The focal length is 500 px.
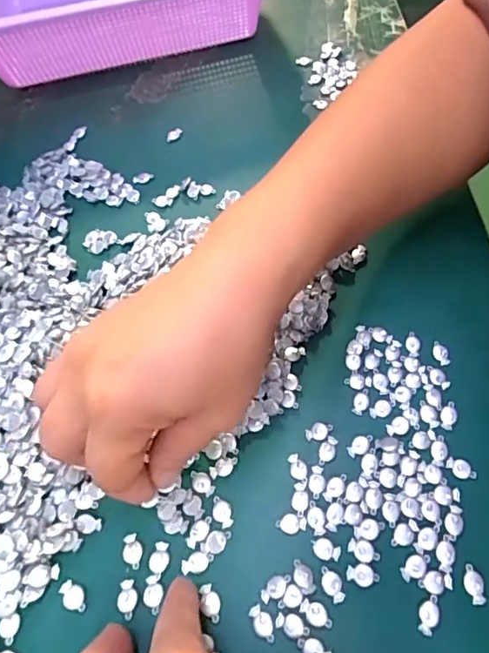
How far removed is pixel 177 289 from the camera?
0.659 feet

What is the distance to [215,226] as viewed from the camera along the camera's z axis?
8.60 inches

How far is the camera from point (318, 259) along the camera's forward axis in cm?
21.1

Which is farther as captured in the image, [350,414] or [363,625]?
[350,414]

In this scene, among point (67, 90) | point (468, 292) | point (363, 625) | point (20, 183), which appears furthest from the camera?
point (67, 90)

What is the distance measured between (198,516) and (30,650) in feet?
0.27

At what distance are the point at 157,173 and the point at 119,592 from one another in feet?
0.81

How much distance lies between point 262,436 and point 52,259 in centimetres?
17.3

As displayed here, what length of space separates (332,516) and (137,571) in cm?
9.1

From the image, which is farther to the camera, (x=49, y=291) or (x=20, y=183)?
(x=20, y=183)

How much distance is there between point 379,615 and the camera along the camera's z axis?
233 millimetres

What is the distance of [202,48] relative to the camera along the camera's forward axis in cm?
40.4

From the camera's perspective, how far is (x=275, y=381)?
275mm

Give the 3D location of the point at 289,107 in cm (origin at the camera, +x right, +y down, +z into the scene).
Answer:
(3.6, -17.5, 37.6)

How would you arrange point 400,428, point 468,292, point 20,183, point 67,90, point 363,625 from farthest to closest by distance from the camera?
point 67,90 > point 20,183 > point 468,292 > point 400,428 > point 363,625

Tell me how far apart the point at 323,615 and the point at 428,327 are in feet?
0.48

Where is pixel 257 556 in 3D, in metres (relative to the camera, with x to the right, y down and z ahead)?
(0.007, 0.102, 0.249)

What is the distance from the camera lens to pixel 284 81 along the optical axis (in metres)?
0.39

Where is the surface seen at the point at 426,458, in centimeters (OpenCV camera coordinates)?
(9.1, 6.4, 25.4)

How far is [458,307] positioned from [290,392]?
11.1cm

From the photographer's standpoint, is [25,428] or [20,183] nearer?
[25,428]

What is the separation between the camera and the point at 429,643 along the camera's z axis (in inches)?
8.89

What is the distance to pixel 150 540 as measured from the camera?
0.26m
